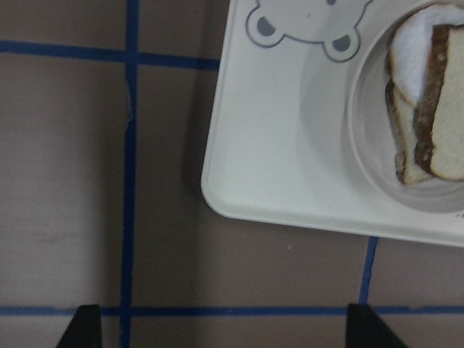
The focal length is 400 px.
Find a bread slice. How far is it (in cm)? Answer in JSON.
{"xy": [440, 110], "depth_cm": 32.9}
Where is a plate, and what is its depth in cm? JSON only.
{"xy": [436, 195], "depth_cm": 39.3}
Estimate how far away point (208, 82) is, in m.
0.350
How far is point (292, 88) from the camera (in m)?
0.359
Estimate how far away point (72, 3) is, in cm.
32.3
